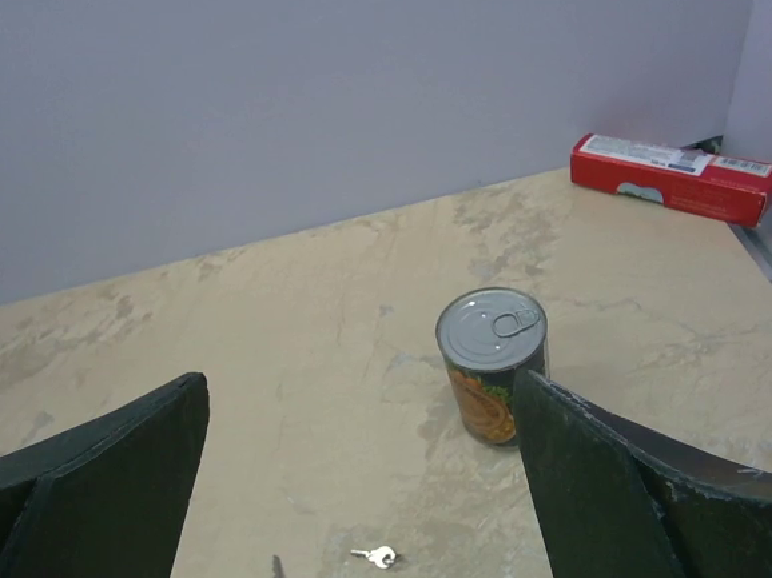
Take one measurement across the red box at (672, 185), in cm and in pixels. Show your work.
Physical span ≈ 5.5 cm
Edge pixels: (669, 207), (679, 150)
Span in pixels = √((679 - 669)² + (207 - 150)²) = 58 px
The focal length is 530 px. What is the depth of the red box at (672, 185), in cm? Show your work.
Depth = focal length · physical span / span in pixels = 530 · 5.5 / 58 = 50.3 cm
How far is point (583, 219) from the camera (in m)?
0.558
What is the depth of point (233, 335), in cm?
60.2
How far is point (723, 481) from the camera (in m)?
0.074
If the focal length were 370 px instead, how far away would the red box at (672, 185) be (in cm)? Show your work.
Depth = focal length · physical span / span in pixels = 370 · 5.5 / 58 = 35.1 cm
